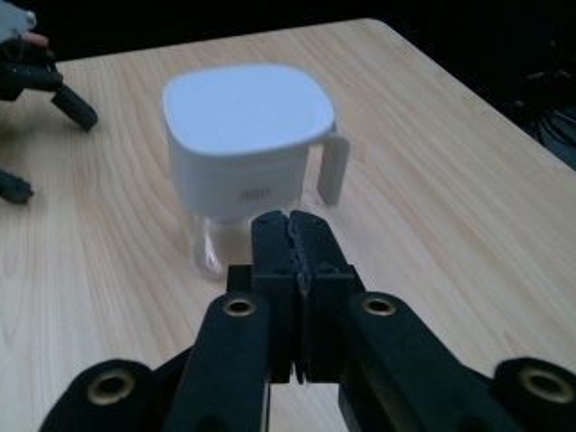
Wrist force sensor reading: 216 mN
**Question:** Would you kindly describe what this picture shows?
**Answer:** A gripper points towards a container with a lid and a side handle standing on a wood-grain table, with part of another dark device at the left edge.

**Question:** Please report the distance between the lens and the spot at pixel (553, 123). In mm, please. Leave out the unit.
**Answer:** 1615

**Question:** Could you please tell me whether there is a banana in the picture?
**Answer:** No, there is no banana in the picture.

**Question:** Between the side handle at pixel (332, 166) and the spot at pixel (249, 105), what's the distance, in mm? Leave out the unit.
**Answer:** 81

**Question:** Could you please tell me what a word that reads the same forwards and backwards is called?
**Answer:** Such a word is called a palindrome.

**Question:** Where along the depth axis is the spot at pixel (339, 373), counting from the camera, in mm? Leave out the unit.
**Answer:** 79

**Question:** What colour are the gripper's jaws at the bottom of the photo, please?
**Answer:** The gripper's jaws are black.

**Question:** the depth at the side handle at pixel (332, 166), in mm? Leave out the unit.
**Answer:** 265

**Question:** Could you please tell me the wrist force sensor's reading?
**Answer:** 216 mN.

